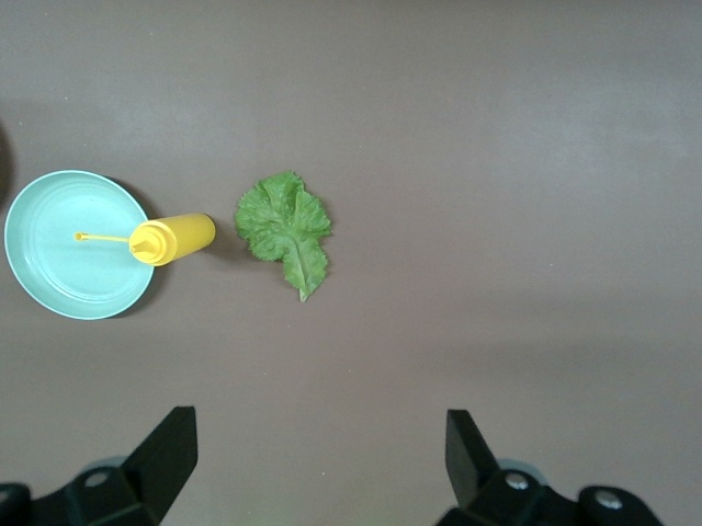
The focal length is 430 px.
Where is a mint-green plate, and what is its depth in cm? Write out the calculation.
Location: (83, 279)
Edge pixels: (68, 170), (87, 319)
Apparent span = √((87 − 68)² + (319 − 170)²) = 150 px
Actual span ≈ 19.9 cm
Distance = focal length × actual span ÷ apparent span = 430 × 19.9 ÷ 150 = 57.0 cm
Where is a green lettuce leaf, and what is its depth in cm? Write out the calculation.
Location: (281, 219)
Edge pixels: (250, 189), (326, 265)
Apparent span = √((326 − 250)² + (265 − 189)²) = 107 px
Actual span ≈ 14.1 cm
Distance = focal length × actual span ÷ apparent span = 430 × 14.1 ÷ 107 = 56.7 cm
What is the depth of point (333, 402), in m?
0.613
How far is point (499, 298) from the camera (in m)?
0.582
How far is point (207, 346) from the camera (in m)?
0.601
